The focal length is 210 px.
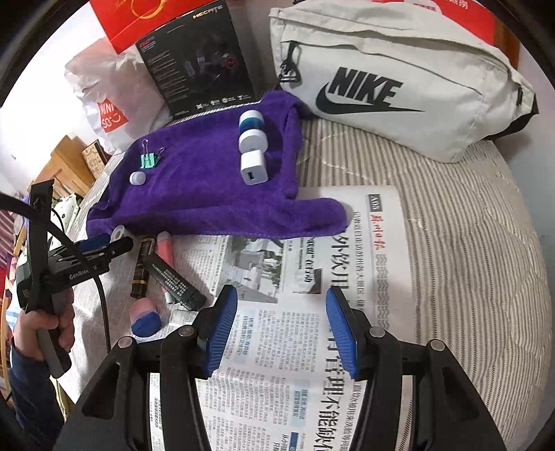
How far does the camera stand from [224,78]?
1.037 ft

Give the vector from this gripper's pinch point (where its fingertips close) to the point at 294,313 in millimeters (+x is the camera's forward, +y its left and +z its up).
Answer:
(37, -9, -26)

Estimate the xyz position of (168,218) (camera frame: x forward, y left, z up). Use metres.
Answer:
(0.202, 0.120, 0.019)

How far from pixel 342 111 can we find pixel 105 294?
1.338ft

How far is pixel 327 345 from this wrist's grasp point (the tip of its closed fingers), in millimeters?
61

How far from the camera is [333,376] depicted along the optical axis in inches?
5.20

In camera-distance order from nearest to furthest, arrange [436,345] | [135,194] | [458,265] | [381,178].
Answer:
[436,345], [458,265], [381,178], [135,194]

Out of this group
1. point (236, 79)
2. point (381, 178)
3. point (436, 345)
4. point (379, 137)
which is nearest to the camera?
point (436, 345)

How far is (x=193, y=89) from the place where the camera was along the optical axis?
335mm

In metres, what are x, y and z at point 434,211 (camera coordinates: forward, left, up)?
(0.185, -0.163, 0.026)

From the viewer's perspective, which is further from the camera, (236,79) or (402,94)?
(236,79)

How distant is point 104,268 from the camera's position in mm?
161

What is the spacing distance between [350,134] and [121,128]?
0.469 m

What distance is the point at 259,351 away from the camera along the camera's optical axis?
15.3cm

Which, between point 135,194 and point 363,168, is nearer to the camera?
point 363,168

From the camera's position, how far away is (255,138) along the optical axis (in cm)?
23.9

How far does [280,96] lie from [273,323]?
0.298m

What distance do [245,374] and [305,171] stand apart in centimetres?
21.8

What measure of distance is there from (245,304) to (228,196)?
0.405 feet

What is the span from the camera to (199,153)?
11.71 inches

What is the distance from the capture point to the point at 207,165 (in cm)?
27.7

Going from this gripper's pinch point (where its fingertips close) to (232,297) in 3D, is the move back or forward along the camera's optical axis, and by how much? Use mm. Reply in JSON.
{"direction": "back", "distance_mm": 18}

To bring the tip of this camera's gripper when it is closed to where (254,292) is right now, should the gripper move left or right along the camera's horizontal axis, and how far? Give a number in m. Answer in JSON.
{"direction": "left", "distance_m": 0.025}

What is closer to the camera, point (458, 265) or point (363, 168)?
point (458, 265)

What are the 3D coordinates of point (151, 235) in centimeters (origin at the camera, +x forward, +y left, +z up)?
(23.5, 16.7, 0.0)

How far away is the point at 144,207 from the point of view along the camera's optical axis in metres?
0.266

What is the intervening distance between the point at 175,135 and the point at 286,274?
12.85 inches
